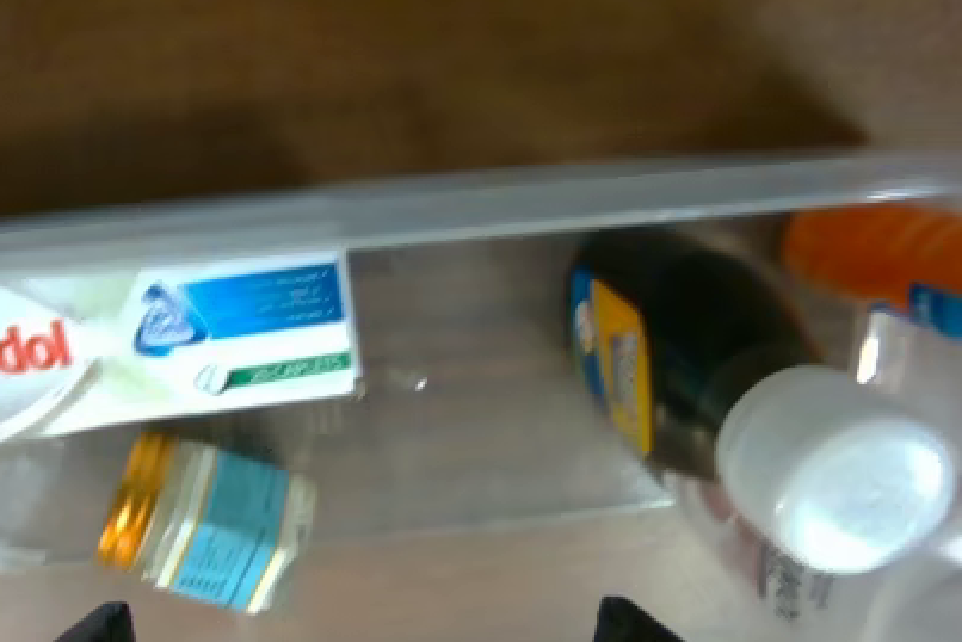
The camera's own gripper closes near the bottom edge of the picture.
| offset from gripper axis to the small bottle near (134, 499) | Left by 2.4 inches and down by 1.9 inches. |
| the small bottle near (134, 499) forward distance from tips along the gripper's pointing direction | 3.7 inches. |
